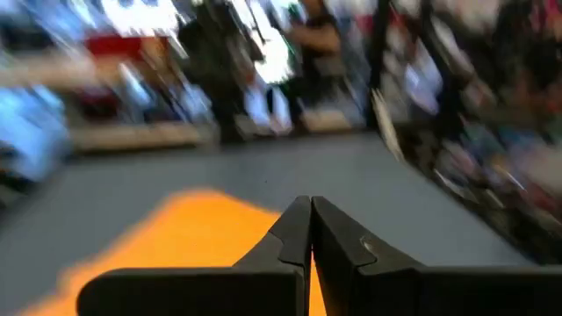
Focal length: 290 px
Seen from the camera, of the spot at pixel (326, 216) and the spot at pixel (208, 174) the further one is the spot at pixel (208, 174).
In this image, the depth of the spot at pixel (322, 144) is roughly 0.704 m.
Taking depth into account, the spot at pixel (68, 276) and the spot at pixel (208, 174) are 0.278 m apart.
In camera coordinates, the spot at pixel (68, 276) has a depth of 0.337 m.
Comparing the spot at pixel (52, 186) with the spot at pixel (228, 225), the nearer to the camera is the spot at pixel (228, 225).
